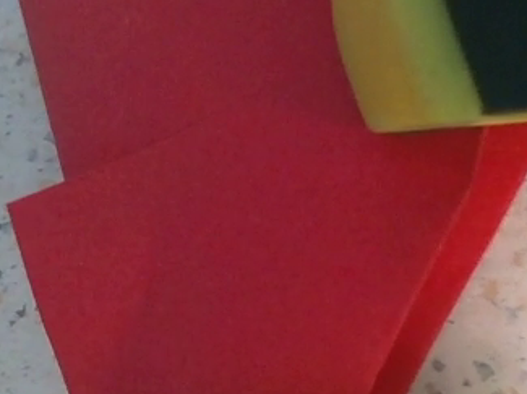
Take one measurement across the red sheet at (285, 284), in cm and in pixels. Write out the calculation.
Real span ≈ 7.6 cm
Edge pixels: (36, 295), (467, 276)
Span in the image = √((467 - 36)² + (295 - 276)²) = 431 px
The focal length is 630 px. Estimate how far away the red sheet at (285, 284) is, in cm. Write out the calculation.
Distance from the camera = focal length · real span / span in the image = 630 · 7.6 / 431 = 11.1 cm
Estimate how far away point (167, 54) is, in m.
0.110
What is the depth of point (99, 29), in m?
0.112
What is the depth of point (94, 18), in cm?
11.2
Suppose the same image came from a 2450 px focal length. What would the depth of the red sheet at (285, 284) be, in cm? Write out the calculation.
Distance from the camera = focal length · real span / span in the image = 2450 · 7.6 / 431 = 43.2 cm
